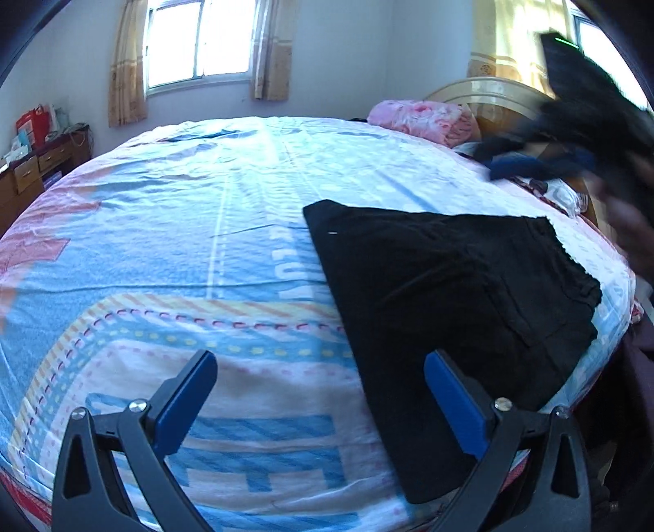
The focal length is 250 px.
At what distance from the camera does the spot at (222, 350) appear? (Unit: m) approximately 0.140 m
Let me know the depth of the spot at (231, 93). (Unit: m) approximately 1.592 m
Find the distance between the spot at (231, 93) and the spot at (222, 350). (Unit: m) approximately 2.283 m
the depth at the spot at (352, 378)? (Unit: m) approximately 0.140 m
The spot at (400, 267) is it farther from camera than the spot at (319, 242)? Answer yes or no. no
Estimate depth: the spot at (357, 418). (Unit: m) approximately 0.125 m
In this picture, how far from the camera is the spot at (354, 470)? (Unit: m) approximately 0.107 m
